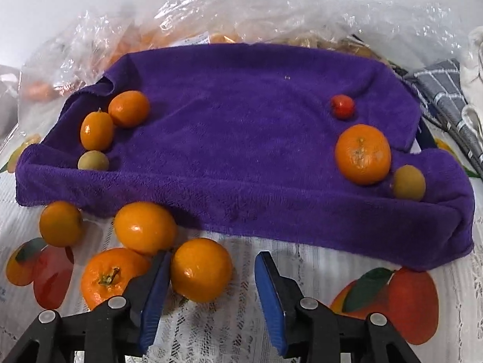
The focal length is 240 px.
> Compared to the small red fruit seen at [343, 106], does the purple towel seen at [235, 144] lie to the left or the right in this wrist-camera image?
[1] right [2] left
2
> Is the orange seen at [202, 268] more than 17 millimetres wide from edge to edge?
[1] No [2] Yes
2
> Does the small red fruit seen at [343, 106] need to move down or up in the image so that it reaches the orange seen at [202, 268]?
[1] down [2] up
1
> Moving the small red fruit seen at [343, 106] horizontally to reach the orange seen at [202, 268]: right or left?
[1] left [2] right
1
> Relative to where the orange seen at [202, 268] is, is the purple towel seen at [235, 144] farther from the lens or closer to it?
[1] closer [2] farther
2
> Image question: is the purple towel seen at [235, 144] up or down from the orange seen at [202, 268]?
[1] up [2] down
1
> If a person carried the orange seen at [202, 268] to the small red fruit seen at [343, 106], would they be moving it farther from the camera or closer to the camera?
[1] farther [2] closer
1
